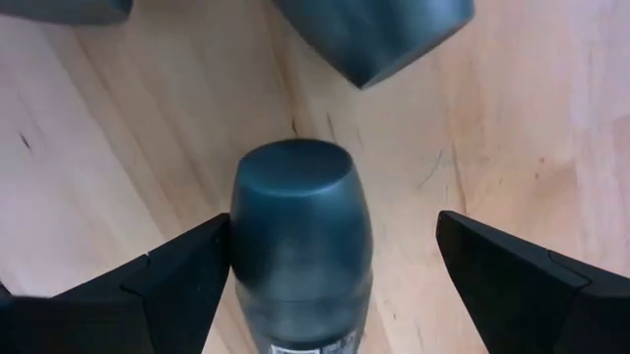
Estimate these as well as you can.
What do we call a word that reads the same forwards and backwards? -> A word that reads the same in both directions is called a palindrome.
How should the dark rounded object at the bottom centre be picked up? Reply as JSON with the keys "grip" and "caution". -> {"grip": "close the fingers evenly on both of its sides", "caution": "squeeze gently so it does not slip or roll away"}
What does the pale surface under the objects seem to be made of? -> Light-coloured wood
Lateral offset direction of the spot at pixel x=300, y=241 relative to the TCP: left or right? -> Left.
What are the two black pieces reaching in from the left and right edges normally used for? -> They are normally used to grip things and pick them up.
